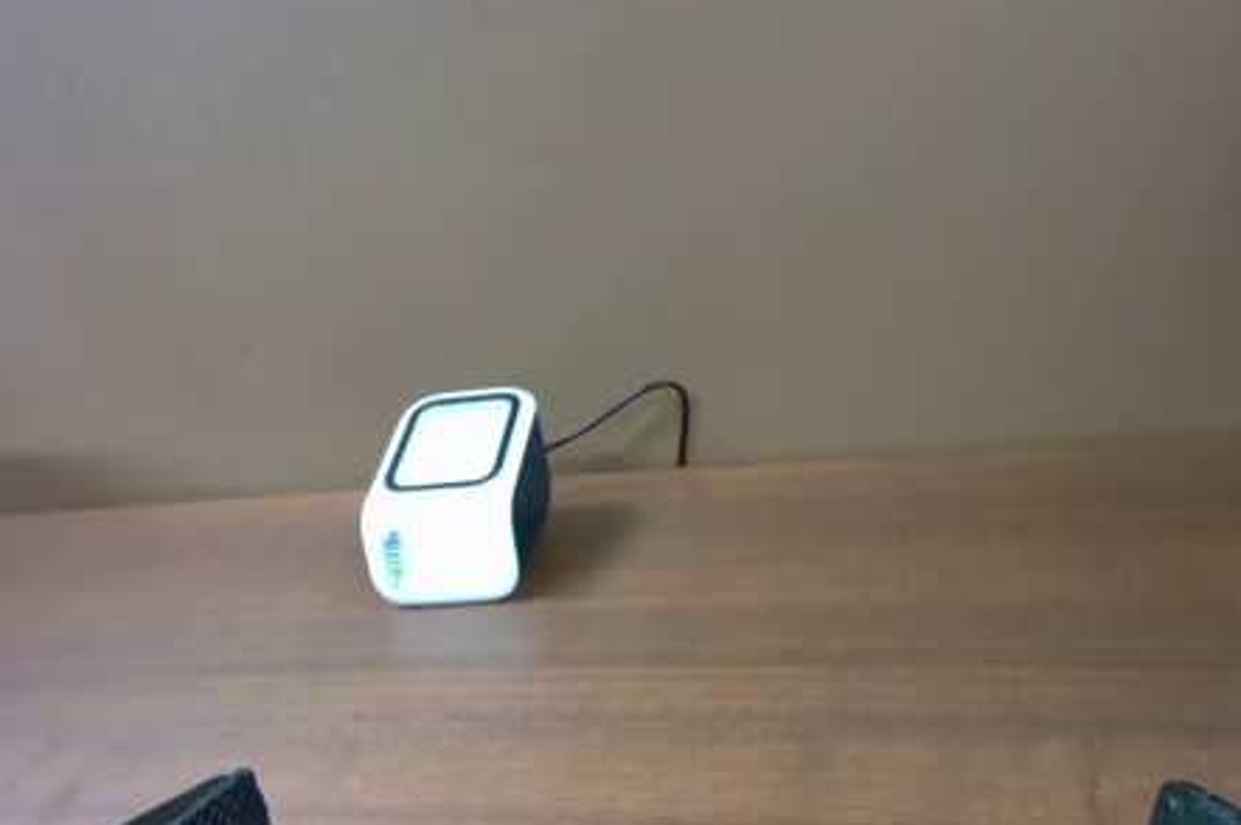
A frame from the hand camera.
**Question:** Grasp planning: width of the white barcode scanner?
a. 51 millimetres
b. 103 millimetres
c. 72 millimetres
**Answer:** b

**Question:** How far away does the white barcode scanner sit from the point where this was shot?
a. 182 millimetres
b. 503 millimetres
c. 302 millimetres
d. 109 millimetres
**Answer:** b

